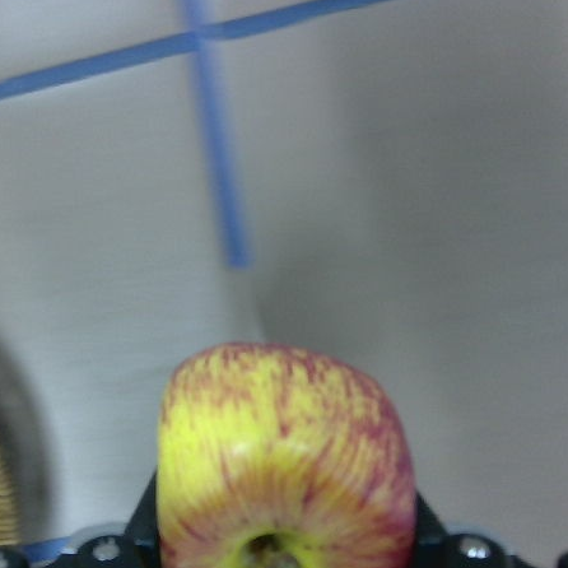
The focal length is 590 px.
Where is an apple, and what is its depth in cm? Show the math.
Position in the image: (287, 487)
Endpoints: (157, 475), (413, 475)
Span in pixels = 413 − 157 = 256 px
True span ≈ 5.2 cm
Distance from the camera = focal length × true span / span in pixels = 590 × 5.2 / 256 = 12.0 cm
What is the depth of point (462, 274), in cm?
28.8
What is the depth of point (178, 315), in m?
0.289
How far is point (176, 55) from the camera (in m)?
0.285
